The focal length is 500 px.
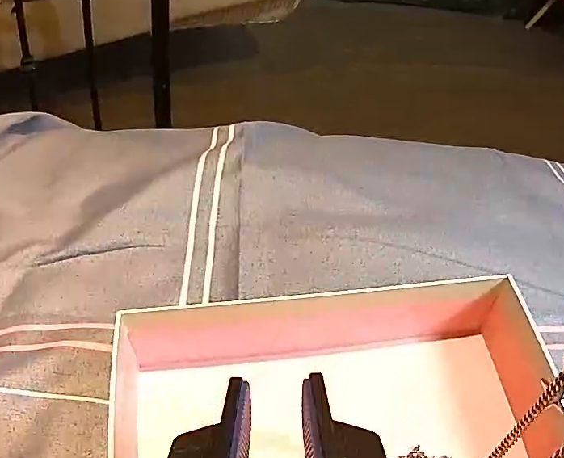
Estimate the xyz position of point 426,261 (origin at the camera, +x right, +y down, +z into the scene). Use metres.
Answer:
(0.095, 0.021, 0.318)

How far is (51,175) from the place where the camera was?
0.36m

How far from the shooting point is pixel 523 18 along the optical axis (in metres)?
2.48

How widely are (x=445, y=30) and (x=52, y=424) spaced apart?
2.40 metres

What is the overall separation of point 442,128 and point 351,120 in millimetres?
295

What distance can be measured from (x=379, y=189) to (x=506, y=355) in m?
0.17

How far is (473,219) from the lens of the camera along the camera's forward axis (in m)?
0.36

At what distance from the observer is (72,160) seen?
374mm

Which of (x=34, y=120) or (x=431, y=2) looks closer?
(x=34, y=120)

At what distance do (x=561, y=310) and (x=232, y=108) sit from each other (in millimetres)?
1254

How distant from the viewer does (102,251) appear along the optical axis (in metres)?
0.31

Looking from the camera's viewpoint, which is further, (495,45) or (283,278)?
(495,45)

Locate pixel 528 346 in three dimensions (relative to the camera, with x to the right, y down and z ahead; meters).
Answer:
(0.123, 0.057, 0.221)

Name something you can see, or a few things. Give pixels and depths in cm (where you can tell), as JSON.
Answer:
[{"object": "black iron bed rail", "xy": [162, 2], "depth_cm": 74.6}, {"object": "open box", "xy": [524, 304]}]

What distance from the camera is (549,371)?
0.661ft

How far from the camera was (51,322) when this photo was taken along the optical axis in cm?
26.3

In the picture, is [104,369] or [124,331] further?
[104,369]

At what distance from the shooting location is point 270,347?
25.0cm
